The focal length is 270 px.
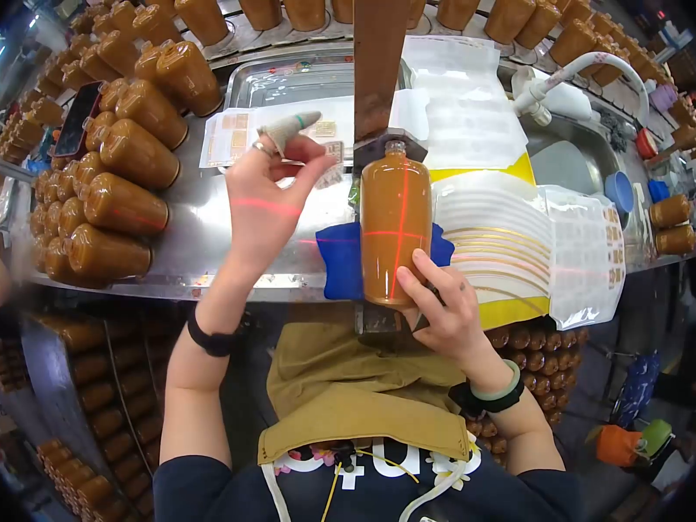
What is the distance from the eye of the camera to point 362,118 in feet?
0.854

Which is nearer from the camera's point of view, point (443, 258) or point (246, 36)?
point (443, 258)

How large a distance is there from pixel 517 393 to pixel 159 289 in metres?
0.613

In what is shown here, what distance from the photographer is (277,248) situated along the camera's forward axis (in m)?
0.235

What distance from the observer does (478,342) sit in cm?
28.7

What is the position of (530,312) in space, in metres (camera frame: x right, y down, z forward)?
(0.318, 0.093, 0.381)

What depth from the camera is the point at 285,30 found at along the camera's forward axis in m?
0.412

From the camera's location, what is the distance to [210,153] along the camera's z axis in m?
0.393

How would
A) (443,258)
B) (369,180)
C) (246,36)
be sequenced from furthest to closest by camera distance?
(246,36) > (443,258) > (369,180)

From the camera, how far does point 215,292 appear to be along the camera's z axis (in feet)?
0.771

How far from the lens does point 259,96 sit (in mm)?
414

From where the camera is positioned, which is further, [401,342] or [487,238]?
[401,342]

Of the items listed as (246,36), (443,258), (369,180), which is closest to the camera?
(369,180)

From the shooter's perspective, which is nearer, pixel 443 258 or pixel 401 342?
pixel 443 258

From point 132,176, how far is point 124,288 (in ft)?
0.808

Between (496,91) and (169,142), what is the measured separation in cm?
66.9

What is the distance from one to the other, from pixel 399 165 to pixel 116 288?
1.931 feet

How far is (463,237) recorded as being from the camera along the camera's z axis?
38.1 centimetres

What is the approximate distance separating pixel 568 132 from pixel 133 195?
3.407 ft

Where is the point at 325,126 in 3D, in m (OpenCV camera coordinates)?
(-0.037, -0.226, 0.410)

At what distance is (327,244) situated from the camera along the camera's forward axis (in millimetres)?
369

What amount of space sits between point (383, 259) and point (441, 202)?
0.151 meters

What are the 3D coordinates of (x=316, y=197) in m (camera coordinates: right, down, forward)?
(-0.052, -0.104, 0.430)
